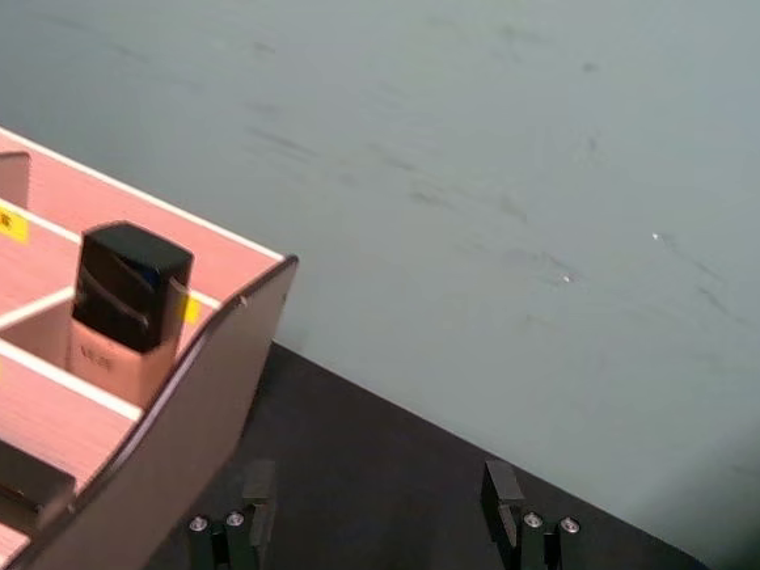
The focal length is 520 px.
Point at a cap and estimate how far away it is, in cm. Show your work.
Location: (133, 275)
Opposite edges: (121, 344), (141, 228)
Apparent size = √((141 − 121)² + (344 − 228)²) = 118 px
Actual size ≈ 4.8 cm
Depth = focal length × actual size ÷ apparent size = 520 × 4.8 ÷ 118 = 21.2 cm
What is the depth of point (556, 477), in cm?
43.6
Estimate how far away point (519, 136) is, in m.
0.356
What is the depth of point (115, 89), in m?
0.439
